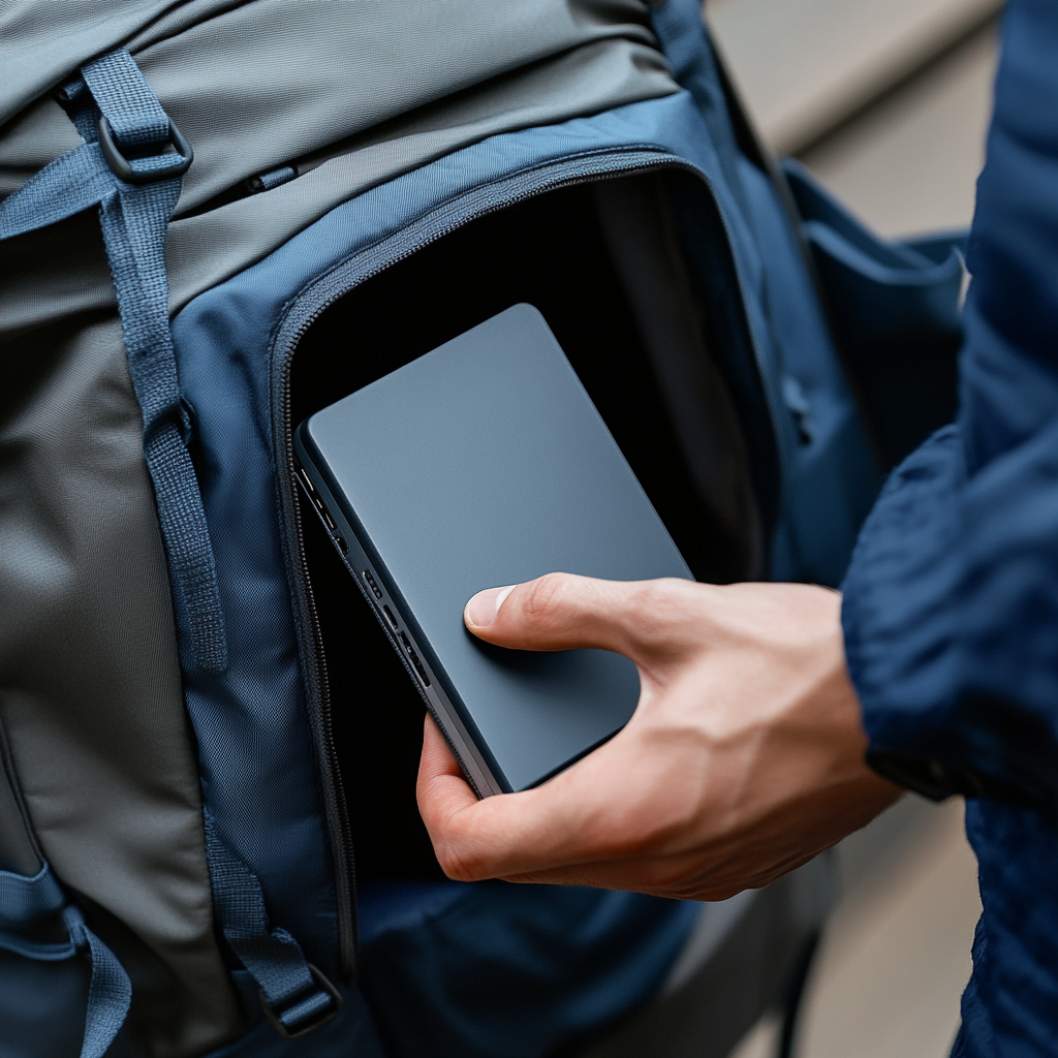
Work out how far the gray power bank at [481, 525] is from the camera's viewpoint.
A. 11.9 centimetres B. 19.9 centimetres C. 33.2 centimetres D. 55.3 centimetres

D.

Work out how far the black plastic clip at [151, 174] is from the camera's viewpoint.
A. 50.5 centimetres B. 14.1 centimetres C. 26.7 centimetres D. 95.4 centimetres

A.

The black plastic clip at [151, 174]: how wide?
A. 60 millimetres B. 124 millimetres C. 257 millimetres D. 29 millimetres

D.

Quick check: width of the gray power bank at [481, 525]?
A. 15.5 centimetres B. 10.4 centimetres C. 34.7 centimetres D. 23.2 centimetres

B.

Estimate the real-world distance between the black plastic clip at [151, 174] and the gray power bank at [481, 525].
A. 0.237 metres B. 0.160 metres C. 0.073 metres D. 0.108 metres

B.

